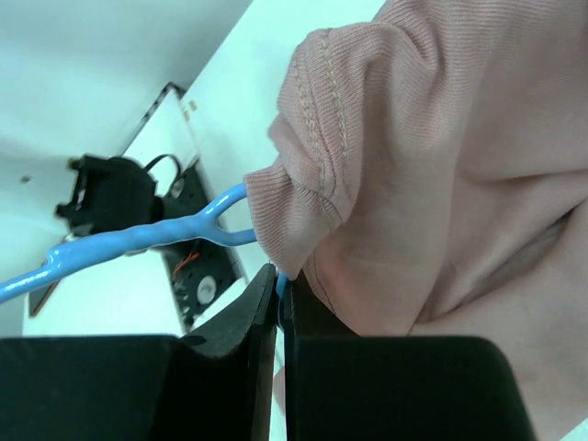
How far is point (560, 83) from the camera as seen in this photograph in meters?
0.148

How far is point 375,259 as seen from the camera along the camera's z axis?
171 mm

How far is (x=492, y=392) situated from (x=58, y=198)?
363 mm

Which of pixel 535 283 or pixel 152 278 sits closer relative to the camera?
pixel 535 283

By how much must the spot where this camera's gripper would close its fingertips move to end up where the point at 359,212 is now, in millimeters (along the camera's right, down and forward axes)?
(32, -24, 2)

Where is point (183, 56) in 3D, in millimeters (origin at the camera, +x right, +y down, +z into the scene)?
(-189, -279, 604)

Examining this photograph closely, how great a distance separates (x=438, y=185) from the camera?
145 millimetres

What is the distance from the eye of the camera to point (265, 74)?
45.2cm

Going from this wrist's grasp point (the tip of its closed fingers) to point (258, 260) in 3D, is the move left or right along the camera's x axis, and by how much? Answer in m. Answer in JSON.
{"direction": "left", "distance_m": 0.032}

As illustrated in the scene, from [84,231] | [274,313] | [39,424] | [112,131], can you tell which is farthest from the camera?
[112,131]

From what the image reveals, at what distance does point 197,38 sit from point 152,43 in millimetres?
70

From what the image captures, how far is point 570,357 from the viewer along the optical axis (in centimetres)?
19.3

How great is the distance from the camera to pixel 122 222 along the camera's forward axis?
33.5 cm

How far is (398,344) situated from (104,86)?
27.12 inches

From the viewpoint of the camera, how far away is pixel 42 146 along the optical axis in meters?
0.627

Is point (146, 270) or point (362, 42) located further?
point (146, 270)

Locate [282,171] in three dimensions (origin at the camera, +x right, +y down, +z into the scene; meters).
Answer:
(-0.004, -0.014, 0.101)

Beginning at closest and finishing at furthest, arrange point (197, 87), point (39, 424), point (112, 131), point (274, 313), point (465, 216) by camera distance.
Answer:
point (39, 424), point (274, 313), point (465, 216), point (197, 87), point (112, 131)

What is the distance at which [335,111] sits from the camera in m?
0.100

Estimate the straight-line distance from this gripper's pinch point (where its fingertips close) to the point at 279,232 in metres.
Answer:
0.048

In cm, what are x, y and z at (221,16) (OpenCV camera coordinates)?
(-11.8, -33.0, 57.6)

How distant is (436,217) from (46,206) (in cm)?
31.5

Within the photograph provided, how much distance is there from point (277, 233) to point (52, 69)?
618 millimetres

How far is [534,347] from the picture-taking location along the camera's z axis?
0.666ft

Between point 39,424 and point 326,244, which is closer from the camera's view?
point 39,424

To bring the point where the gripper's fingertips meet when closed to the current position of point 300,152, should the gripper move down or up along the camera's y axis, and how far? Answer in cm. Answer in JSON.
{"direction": "up", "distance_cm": 3.9}

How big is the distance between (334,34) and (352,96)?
1.8 cm
